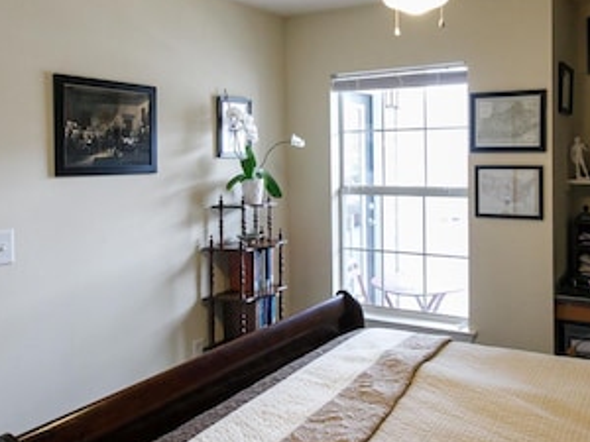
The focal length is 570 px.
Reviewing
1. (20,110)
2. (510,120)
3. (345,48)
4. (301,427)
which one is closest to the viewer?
(301,427)

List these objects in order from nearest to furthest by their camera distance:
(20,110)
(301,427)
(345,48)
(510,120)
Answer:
(301,427), (20,110), (510,120), (345,48)

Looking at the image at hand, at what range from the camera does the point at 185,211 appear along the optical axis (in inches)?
124

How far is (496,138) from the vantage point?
301cm

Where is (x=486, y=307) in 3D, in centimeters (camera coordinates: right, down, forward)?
(109, 48, 314)

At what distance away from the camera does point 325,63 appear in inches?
141

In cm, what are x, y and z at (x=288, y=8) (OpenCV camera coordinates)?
(-3, -133, 347)

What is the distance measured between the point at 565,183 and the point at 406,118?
3.40ft

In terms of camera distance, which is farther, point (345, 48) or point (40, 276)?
point (345, 48)

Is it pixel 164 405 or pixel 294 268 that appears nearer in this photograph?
pixel 164 405

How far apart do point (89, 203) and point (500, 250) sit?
6.89 feet

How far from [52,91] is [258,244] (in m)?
1.32

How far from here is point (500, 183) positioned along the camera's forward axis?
119 inches

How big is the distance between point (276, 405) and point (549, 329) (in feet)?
5.96

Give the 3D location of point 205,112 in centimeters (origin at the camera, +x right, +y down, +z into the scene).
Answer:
(-48, -61, 319)

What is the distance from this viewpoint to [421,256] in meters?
3.55

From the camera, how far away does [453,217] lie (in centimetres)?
340

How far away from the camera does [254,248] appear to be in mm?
3180

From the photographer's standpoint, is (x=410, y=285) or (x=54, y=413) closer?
(x=54, y=413)

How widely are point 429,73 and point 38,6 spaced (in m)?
2.06

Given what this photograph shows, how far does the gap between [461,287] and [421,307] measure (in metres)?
0.30

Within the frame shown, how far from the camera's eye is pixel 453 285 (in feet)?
11.3

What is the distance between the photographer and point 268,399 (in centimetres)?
186
